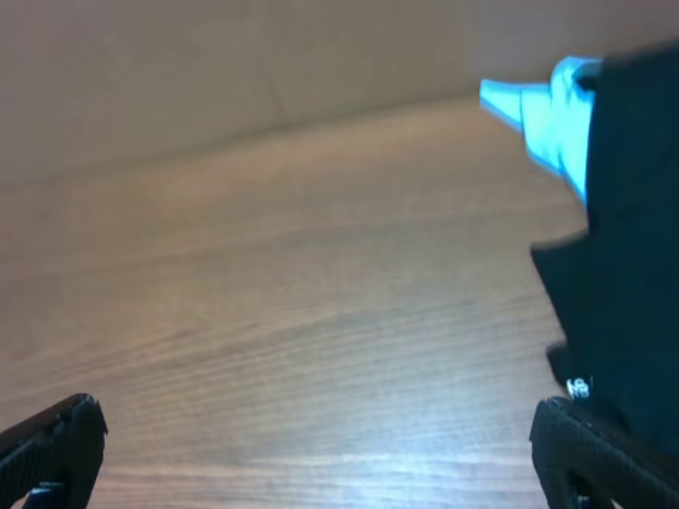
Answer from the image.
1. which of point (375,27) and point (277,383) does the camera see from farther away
point (375,27)
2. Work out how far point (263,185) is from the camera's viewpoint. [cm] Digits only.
52
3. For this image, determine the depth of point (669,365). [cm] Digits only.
32
